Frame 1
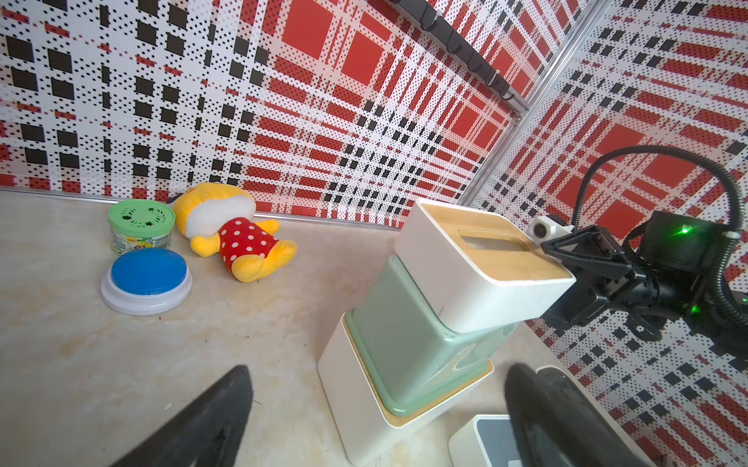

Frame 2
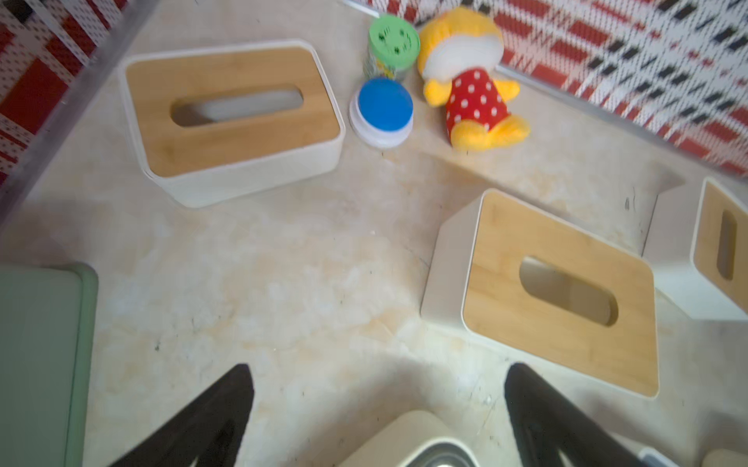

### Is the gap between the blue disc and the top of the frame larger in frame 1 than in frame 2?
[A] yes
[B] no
A

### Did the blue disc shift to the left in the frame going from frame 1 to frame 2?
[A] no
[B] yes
A

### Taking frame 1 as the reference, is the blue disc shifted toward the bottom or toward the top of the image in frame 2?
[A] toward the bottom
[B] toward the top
B

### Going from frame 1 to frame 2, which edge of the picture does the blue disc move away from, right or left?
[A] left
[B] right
A

